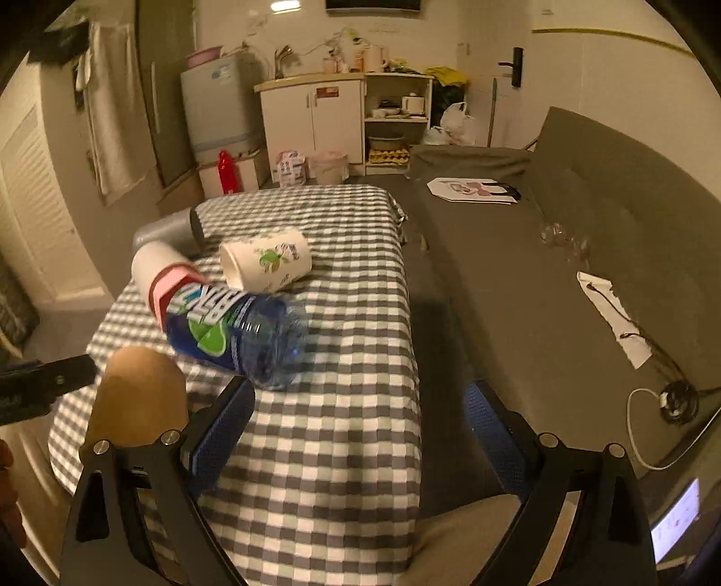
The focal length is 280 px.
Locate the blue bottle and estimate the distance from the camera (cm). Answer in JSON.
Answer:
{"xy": [235, 333], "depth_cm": 16.6}

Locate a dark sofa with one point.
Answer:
(608, 235)

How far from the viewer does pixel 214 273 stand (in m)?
0.314

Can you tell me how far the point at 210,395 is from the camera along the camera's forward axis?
19.8 cm

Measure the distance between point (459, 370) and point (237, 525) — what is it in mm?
751

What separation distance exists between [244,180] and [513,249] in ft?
5.963

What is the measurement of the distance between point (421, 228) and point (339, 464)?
2.782 ft

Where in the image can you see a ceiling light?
(285,5)

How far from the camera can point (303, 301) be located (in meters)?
0.271

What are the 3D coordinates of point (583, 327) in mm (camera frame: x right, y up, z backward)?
(506, -56, -475)

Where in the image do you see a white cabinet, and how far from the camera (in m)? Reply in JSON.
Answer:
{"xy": [315, 121], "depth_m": 1.589}

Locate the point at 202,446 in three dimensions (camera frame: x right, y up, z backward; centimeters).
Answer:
(-4.5, -4.1, -6.2)

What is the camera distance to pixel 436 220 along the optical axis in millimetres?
788

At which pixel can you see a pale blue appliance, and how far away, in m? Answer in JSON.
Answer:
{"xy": [216, 107], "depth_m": 1.327}

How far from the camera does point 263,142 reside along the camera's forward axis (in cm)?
176.6

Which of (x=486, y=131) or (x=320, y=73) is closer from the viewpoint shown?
(x=486, y=131)

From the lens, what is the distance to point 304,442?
17.3cm

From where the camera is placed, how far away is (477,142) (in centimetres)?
154.3

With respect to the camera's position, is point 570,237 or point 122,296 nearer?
point 122,296

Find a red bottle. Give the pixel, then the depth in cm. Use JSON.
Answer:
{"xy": [223, 173], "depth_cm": 158.9}

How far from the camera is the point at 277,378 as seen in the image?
181 mm

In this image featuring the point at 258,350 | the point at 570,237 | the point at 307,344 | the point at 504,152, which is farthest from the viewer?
the point at 504,152

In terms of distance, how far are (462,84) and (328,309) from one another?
2166mm
